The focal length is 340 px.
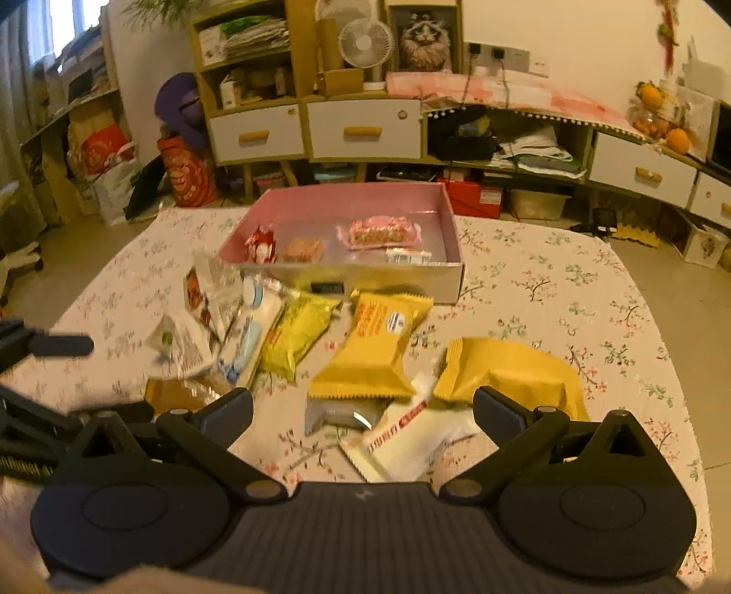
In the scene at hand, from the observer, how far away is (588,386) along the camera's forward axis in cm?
24.0

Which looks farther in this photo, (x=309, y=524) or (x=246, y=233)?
(x=246, y=233)

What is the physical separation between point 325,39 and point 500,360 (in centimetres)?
116.6

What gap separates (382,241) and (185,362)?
24.9cm

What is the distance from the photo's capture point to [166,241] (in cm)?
48.0

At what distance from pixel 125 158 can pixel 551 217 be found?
6.185 ft

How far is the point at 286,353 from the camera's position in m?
0.265

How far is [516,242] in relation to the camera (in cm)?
40.4

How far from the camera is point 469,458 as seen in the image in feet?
0.689

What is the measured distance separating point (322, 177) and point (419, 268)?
3.214ft

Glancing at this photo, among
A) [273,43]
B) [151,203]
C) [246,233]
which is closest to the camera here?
[246,233]

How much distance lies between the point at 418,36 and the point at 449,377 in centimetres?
123.8

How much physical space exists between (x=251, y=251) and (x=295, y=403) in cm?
20.2

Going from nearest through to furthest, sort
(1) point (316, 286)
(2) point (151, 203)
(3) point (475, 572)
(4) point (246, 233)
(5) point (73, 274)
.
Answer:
1. (3) point (475, 572)
2. (1) point (316, 286)
3. (4) point (246, 233)
4. (5) point (73, 274)
5. (2) point (151, 203)

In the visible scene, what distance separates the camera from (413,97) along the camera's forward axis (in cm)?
86.9

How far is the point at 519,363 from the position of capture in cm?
21.5

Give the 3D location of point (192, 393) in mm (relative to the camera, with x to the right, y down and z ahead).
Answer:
(-141, 69, 253)

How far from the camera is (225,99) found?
0.989 metres

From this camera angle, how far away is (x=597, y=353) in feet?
0.865

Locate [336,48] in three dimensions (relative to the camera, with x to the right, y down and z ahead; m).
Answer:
(-0.088, -0.888, 0.900)

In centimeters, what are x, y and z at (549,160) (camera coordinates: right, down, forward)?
(58.9, -47.1, 87.4)

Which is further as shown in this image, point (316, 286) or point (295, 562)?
point (316, 286)

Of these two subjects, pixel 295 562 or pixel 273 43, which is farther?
pixel 273 43
